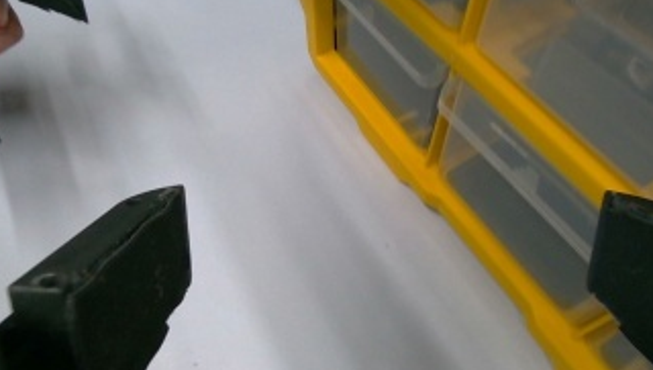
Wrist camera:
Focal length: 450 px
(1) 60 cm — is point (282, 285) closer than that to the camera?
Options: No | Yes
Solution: Yes
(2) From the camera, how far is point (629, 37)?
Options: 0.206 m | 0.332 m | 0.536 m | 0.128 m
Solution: 0.128 m
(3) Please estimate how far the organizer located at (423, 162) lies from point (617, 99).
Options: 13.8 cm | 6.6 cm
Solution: 13.8 cm
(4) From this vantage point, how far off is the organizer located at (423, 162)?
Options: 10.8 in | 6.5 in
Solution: 10.8 in
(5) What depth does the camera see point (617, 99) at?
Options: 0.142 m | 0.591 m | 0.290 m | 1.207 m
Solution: 0.142 m
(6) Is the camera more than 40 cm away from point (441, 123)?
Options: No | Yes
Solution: No
